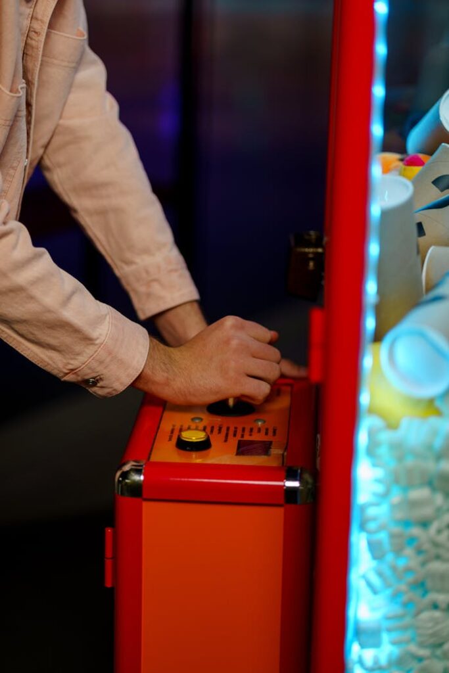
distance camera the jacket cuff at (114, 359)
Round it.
6ft
